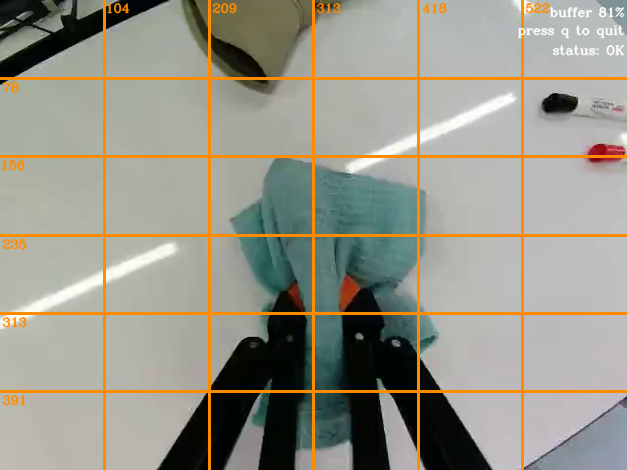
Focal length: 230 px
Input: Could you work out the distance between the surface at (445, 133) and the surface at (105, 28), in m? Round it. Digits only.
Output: 0.42
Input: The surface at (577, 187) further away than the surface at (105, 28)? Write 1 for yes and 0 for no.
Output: 0
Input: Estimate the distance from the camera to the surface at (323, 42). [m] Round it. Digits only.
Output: 0.26
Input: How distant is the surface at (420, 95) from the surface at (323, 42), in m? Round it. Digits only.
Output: 0.12
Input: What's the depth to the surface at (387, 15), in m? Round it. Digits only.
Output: 0.26
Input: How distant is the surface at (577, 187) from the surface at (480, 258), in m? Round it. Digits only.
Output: 0.13
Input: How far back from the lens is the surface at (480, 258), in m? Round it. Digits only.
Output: 0.22
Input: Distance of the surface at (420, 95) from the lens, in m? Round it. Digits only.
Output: 0.24
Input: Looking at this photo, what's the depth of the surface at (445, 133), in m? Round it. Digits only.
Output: 0.24
